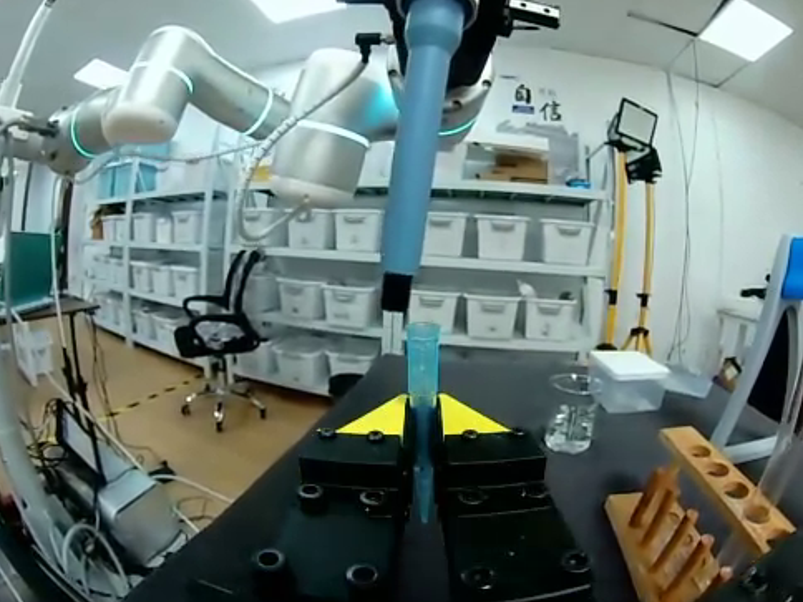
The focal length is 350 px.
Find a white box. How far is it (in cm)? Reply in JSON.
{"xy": [501, 233], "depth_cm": 179.6}
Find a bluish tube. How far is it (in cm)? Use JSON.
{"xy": [435, 12], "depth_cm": 7.6}
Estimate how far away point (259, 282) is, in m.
2.04
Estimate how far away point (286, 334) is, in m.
2.31
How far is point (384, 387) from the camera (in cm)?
55.2
